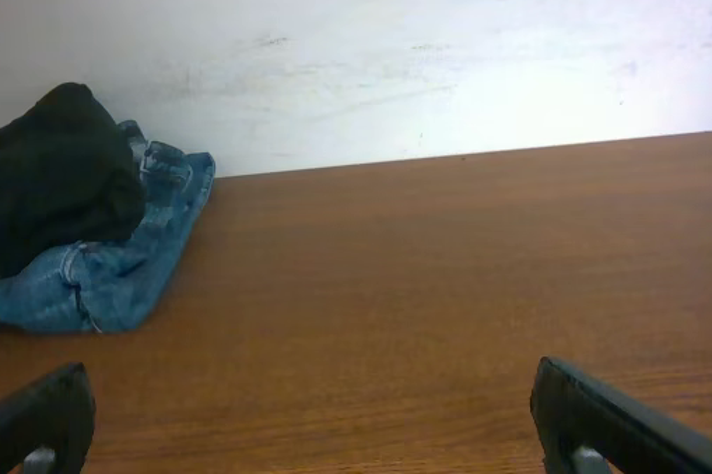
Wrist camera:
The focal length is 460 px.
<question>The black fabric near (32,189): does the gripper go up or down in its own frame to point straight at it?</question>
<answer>down</answer>
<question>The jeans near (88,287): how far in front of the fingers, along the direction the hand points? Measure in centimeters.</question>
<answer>21.2 centimeters</answer>
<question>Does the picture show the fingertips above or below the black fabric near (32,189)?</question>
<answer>below</answer>
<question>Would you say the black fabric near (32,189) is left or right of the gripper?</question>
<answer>left</answer>
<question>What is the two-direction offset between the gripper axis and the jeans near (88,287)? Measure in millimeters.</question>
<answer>170 millimeters to the left and 120 millimeters down</answer>
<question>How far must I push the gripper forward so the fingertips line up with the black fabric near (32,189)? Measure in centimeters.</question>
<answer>26.2 centimeters</answer>
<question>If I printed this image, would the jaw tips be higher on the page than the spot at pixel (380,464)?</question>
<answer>yes</answer>
